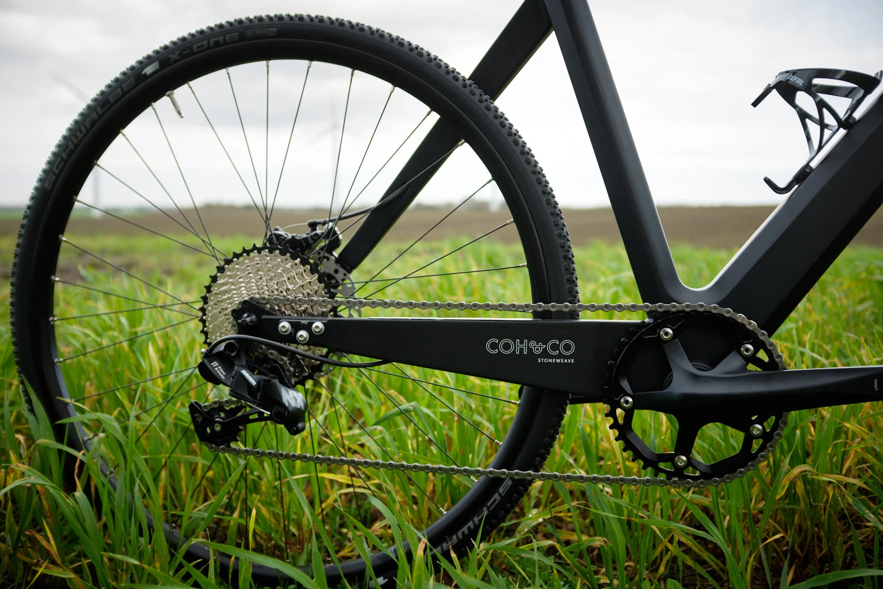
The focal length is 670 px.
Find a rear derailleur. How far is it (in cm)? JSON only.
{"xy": [247, 392], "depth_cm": 69.1}
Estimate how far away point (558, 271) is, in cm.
68.2
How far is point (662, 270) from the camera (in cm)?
68.5
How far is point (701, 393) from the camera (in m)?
0.656
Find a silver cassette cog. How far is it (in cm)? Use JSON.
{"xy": [262, 290], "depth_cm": 73.0}
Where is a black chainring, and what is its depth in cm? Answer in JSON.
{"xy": [657, 375], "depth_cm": 68.0}
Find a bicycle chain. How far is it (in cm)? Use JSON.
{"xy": [511, 473], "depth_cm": 69.1}
